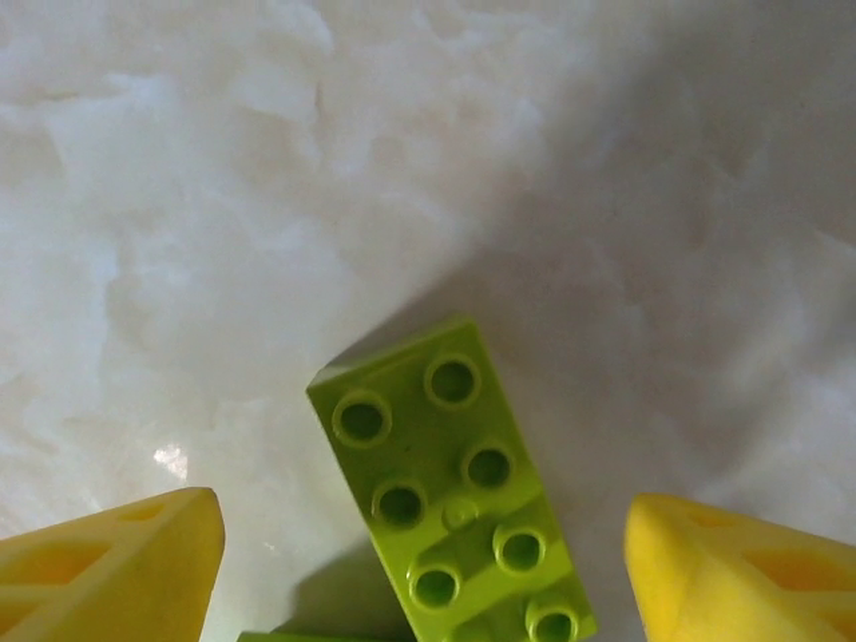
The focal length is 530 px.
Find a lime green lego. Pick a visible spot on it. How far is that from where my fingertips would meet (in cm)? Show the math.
Where the fingertips would meet: pixel (423, 517), depth ≈ 9.4 cm
Lime green lego: pixel (417, 420), depth ≈ 9.0 cm
Ahead = object depth − fingertip depth = 9.0 − 9.4 = -0.4 cm
Right of the fingertips ≈ -0.1 cm
Down from the fingertips ≈ -1.8 cm
Straight-line distance = √(ahead² + right² + down²) = √((-0.4)² + (-0.1)² + (-1.8)²) = 1.8 cm
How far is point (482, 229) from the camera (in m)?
0.107
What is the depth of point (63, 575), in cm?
7.2
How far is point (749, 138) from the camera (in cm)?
10.8
